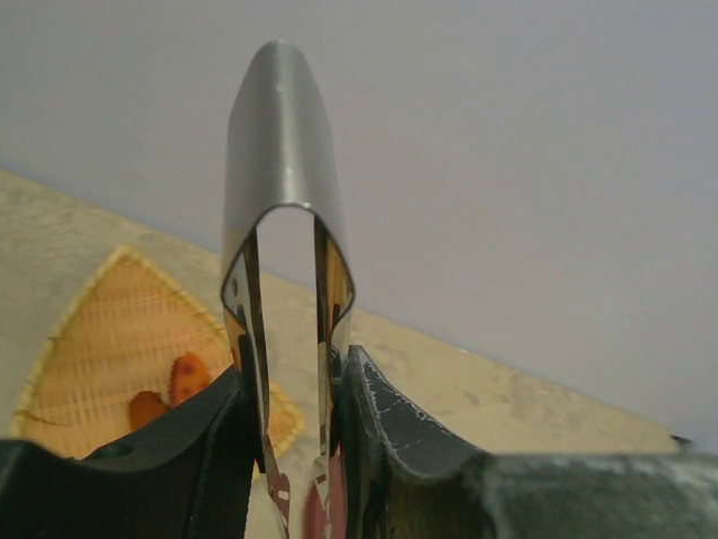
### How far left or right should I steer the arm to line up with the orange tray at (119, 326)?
0.18 m to the left

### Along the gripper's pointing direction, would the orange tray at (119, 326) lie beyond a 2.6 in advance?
Yes

